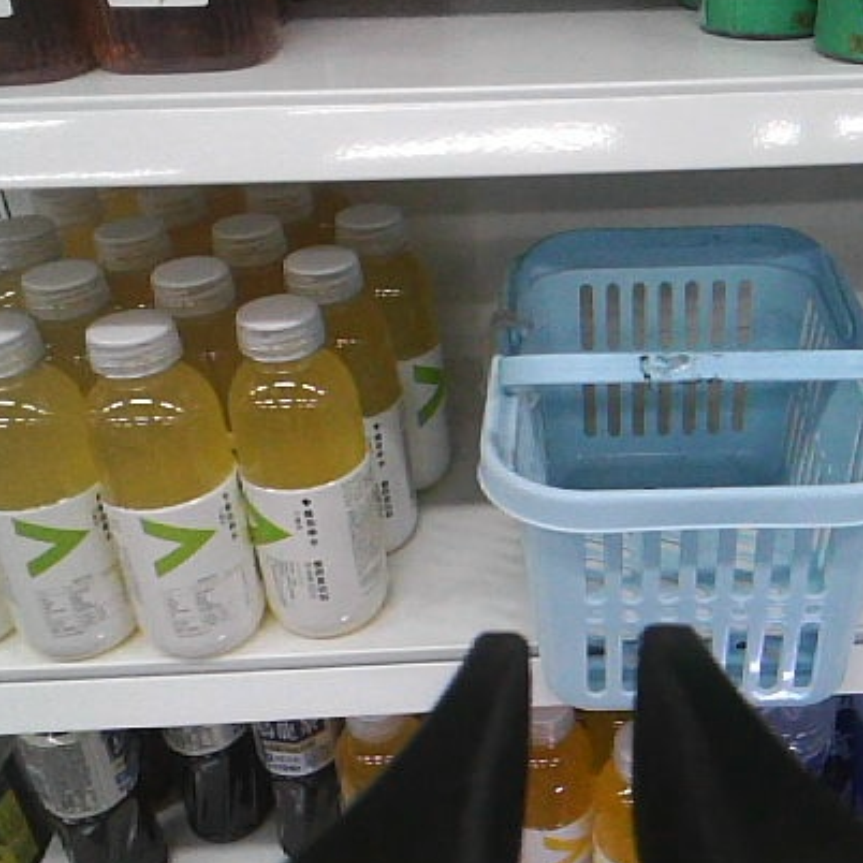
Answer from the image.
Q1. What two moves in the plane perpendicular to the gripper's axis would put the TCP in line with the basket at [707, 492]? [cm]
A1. The gripper should go 5.5 cm right and 10.7 cm down.

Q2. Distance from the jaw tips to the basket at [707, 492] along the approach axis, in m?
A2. Still 0.291 m.

